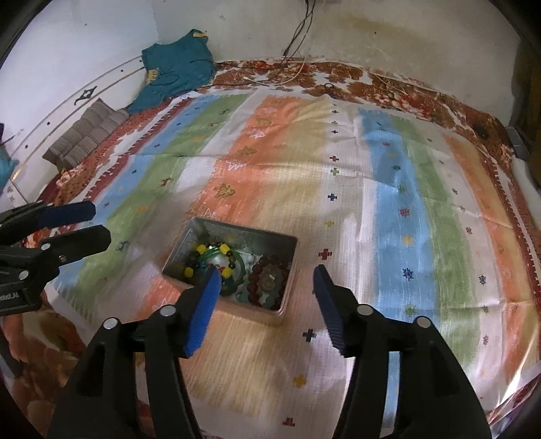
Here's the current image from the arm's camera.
**Question:** I want to know how far the surface at 235,95 is from the surface at 285,211. In cm, please. Round it.
**Answer:** 56 centimetres

**Question:** What's the depth of the surface at 294,71 in this frame? In cm, please. Round it.
**Answer:** 75 centimetres

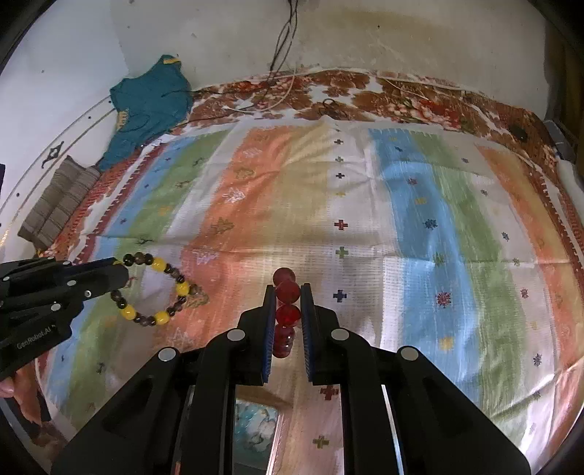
**Question:** I want to know how far the surface at 298,384 is from the surface at 280,238. In cm, please. Round it.
**Answer:** 19 centimetres

**Question:** What's the depth of the surface at 295,293 in this frame? In cm, please. Round it.
**Answer:** 12 centimetres

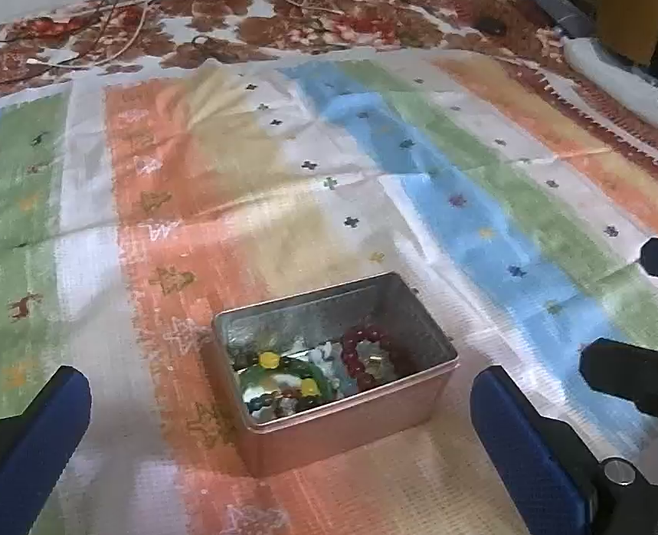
**Question:** I want to know how far the surface at 541,450 is from the surface at 621,123. In cm, please. Round it.
**Answer:** 103 centimetres

**Question:** What's the depth of the surface at 541,450 in this frame? In cm, please. Round it.
**Answer:** 8 centimetres

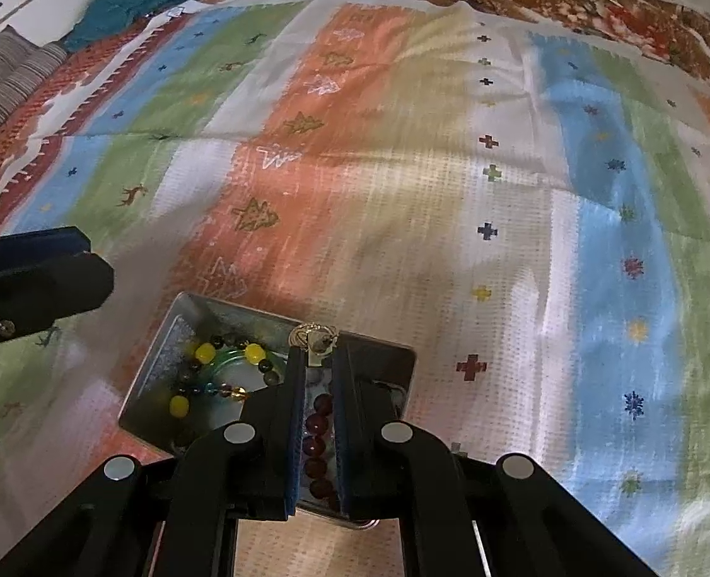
**Question:** I want to know how far the surface at 488,234 is from the surface at 22,364. In cm, please. Round it.
**Answer:** 41 centimetres

**Question:** What's the depth of the surface at 581,178 in this frame? In cm, please. Round it.
**Answer:** 32 centimetres

